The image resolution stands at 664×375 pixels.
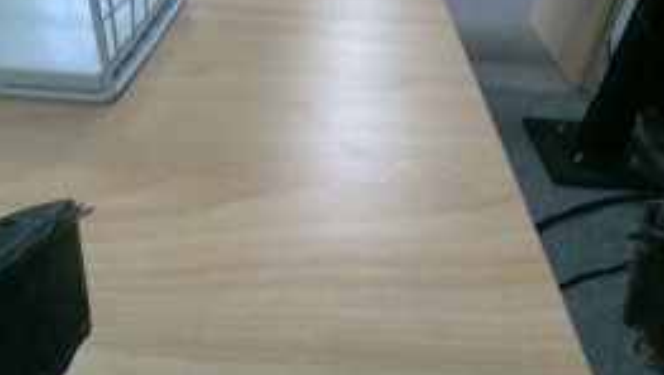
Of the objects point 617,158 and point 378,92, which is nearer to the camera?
point 378,92

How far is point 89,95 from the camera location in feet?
0.864

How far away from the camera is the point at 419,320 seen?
0.176 metres

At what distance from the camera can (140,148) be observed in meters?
0.238

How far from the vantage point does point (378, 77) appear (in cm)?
30.6

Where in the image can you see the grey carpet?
(584,297)

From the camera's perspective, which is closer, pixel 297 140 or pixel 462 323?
pixel 462 323

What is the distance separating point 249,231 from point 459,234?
0.257 ft

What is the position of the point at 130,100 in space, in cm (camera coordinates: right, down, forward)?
(-10.0, -4.3, 26.9)

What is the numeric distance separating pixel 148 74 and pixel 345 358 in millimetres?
197

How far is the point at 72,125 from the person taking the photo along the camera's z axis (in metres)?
0.248

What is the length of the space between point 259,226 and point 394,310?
5.9 cm

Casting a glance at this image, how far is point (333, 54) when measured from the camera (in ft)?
1.061

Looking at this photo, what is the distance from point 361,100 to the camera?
28.4 centimetres

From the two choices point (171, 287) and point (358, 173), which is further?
point (358, 173)

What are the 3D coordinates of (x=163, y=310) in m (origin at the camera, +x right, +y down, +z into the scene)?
(-0.053, 0.039, 0.171)

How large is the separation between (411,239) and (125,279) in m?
0.102

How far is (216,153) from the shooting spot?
9.38 inches
